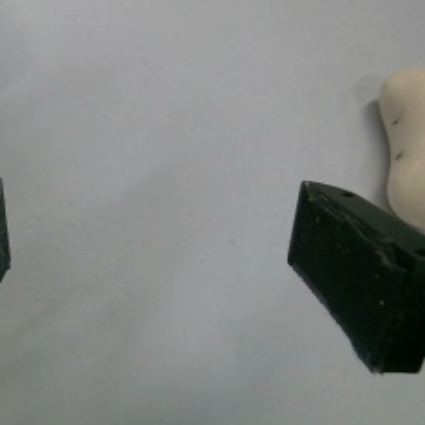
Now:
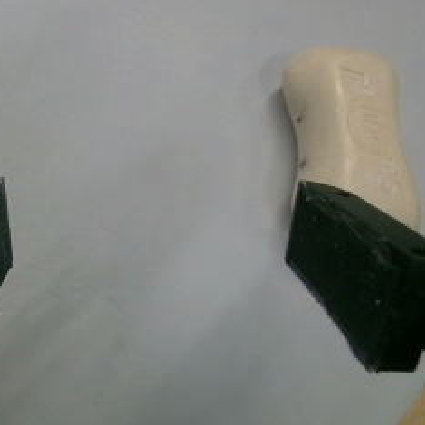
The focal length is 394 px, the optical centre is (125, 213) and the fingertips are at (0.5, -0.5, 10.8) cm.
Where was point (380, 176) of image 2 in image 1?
out of view
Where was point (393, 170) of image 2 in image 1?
out of view
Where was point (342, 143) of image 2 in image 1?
out of view
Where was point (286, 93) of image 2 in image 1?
[383, 102]
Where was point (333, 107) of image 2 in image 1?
out of view
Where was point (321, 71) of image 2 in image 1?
[420, 84]
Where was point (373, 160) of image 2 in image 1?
out of view
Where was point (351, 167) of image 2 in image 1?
out of view
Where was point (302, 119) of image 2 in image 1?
[398, 121]
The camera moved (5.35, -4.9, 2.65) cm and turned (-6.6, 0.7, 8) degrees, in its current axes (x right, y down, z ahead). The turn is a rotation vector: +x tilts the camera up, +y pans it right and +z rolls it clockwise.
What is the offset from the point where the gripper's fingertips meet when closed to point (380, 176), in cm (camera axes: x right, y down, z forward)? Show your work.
In image 1: out of view, so can't triangulate
Depth ≈ 14.9 cm
Right of the camera ≈ 9.8 cm
Down from the camera ≈ -1.4 cm
Offset = (right, down, depth) − fingertips = (9.8, -1.4, 14.9) − (0.5, -0.5, 10.8) = (9.3, -0.9, 4.1) cm
Would closing now pinch that exact spot? no
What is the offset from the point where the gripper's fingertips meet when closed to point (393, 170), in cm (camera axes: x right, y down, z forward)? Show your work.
In image 1: out of view, so can't triangulate
Depth ≈ 15.0 cm
Right of the camera = (x − centre x) × depth / focal length = (393 − 125) × 15.0 / 394 = 10.2 cm
Down from the camera = (y − centre y) × depth / focal length = (170 − 213) × 15.0 / 394 = -1.6 cm
Offset = (right, down, depth) − fingertips = (10.2, -1.6, 15.0) − (0.5, -0.5, 10.8) = (9.7, -1.1, 4.2) cm
Would closing now pinch that exact spot? no
